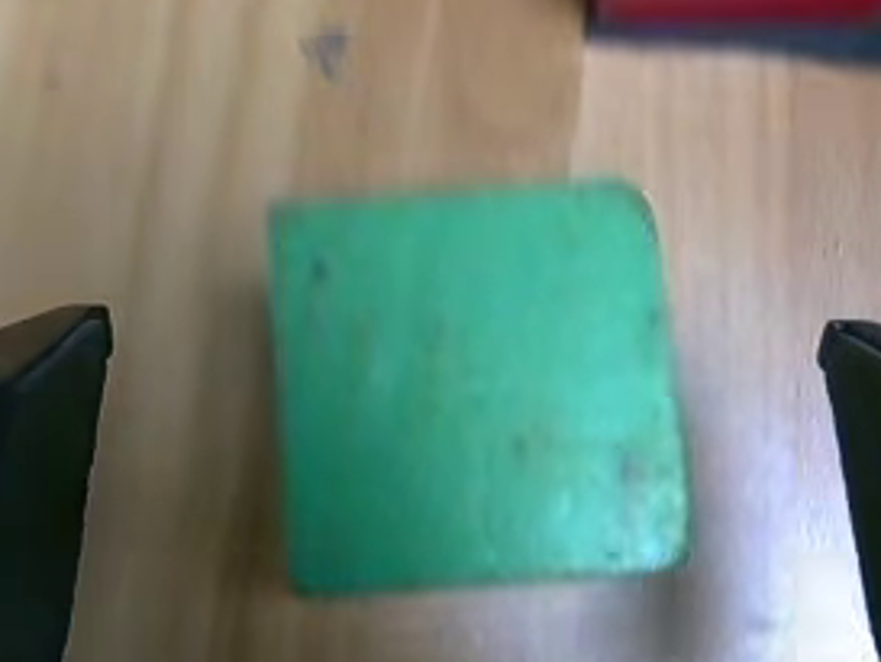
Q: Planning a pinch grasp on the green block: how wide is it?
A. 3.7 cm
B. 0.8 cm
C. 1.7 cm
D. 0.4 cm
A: A.
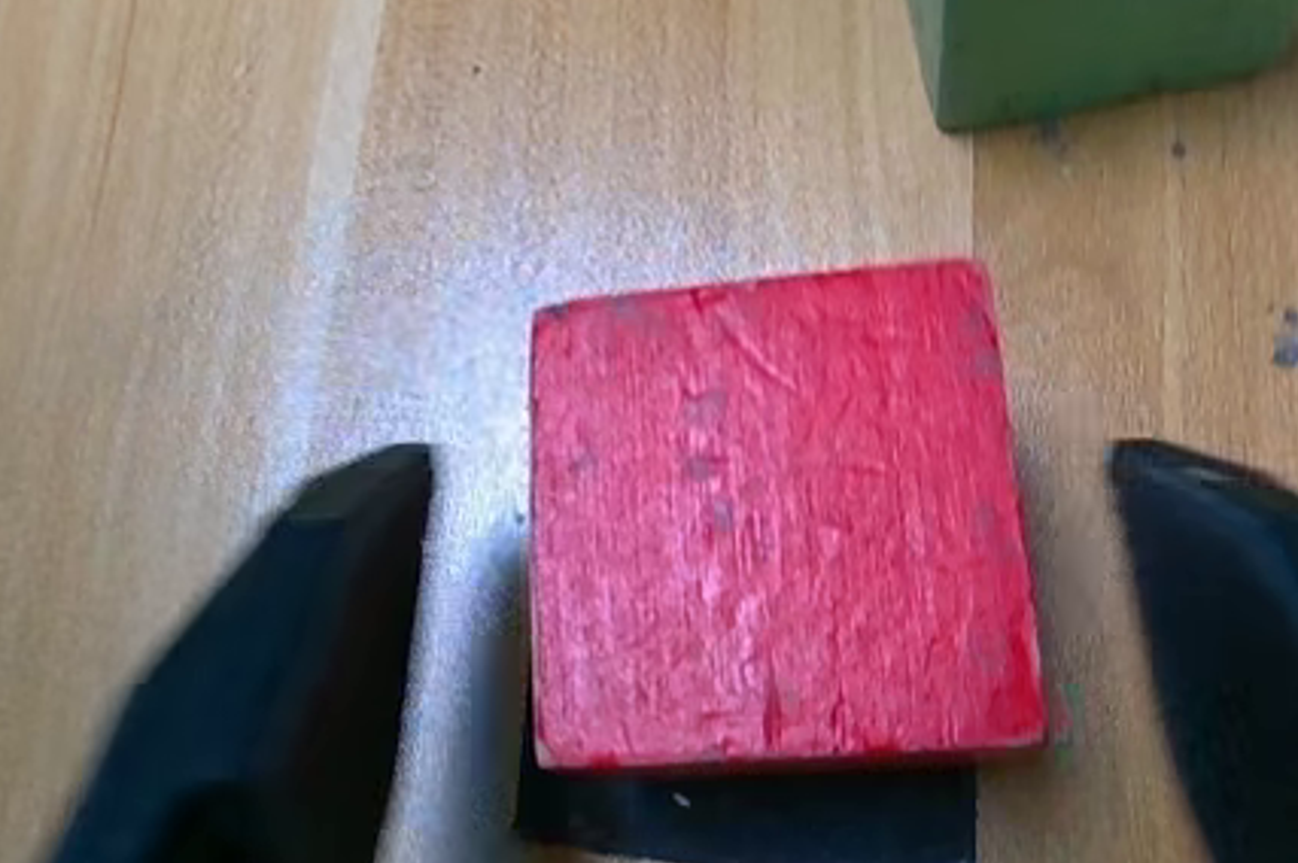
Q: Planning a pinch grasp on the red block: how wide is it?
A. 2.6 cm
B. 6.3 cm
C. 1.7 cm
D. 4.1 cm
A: D.
